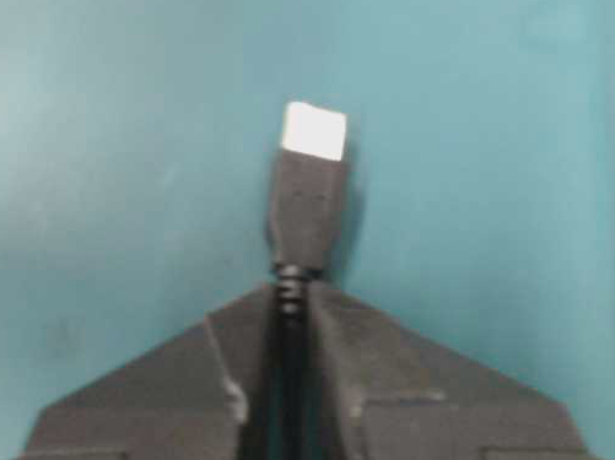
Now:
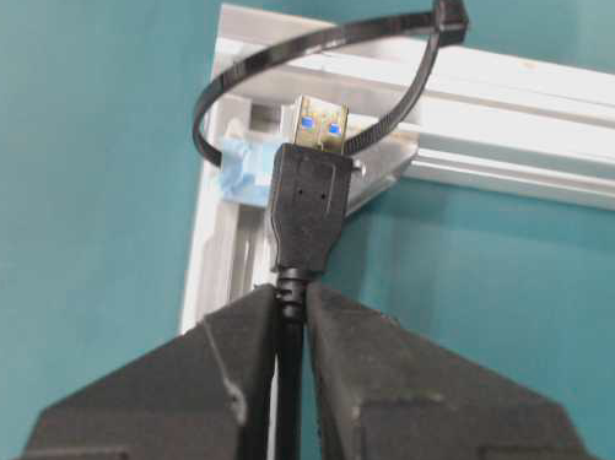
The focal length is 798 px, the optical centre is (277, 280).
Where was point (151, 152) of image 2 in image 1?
out of view
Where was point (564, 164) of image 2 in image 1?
out of view
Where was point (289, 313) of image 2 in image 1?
moved
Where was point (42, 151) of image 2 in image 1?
out of view
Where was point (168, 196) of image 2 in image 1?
out of view
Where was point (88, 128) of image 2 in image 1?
out of view
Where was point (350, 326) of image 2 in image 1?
on the gripper
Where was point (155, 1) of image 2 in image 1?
out of view
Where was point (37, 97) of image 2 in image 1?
out of view
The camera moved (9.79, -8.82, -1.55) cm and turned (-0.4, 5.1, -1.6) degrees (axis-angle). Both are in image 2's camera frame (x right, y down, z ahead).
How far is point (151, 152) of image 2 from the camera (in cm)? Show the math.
In image 1: out of view, so can't triangulate
Depth by eye ≈ 22.9 cm
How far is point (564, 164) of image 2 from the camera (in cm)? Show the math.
In image 1: out of view, so can't triangulate
Depth by eye ≈ 22.3 cm
